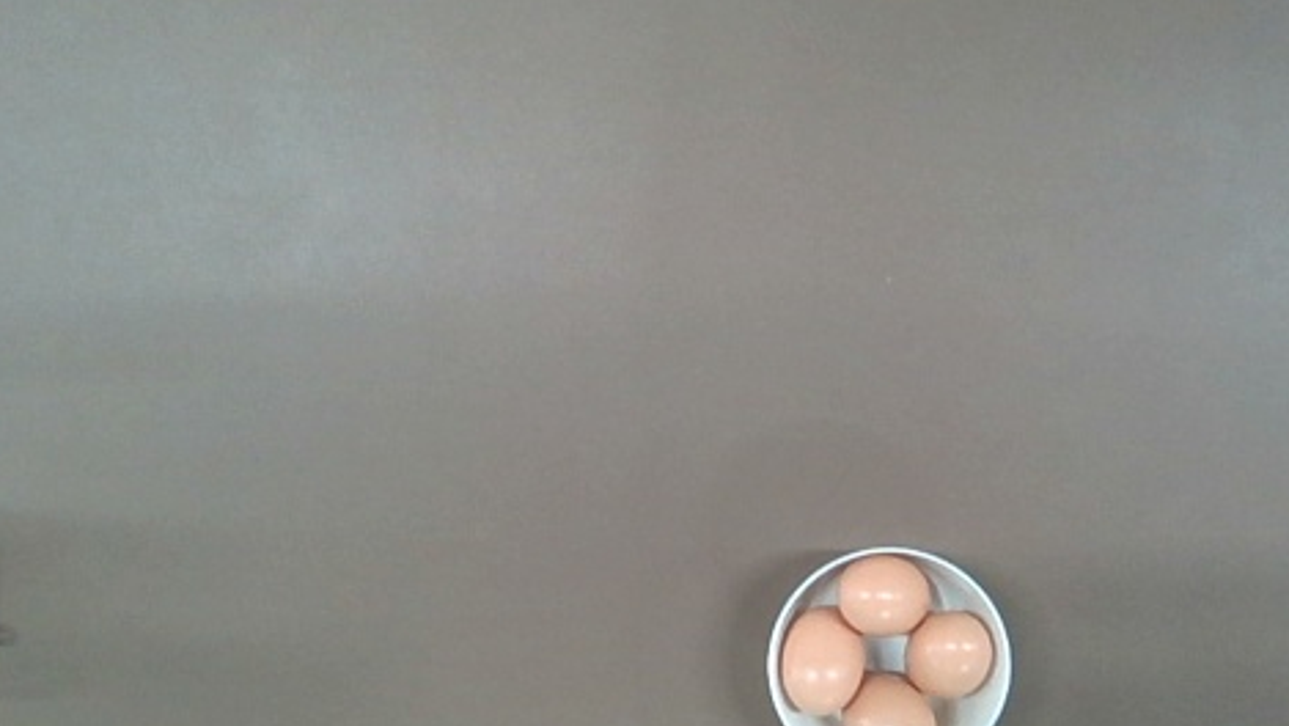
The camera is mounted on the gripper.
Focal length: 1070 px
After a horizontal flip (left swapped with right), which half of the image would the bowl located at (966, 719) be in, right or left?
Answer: left
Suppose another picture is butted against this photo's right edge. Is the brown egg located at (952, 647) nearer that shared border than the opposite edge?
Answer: yes
